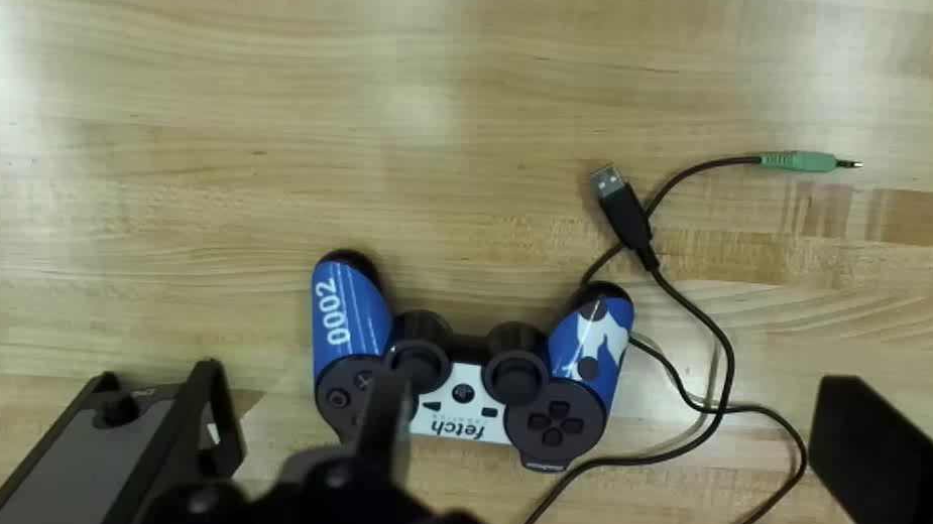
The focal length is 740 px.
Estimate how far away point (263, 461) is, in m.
0.406
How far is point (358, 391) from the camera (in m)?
0.339
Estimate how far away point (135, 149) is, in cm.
34.7
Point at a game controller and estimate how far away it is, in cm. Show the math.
Pixel: (514, 384)
Edges: (312, 344), (617, 382)
Size in pixels = √((617 - 312)² + (382 - 344)²) = 307 px
Physical size ≈ 14.0 cm
Distance from the camera = focal length · physical size / size in pixels = 740 · 14.0 / 307 = 33.7 cm
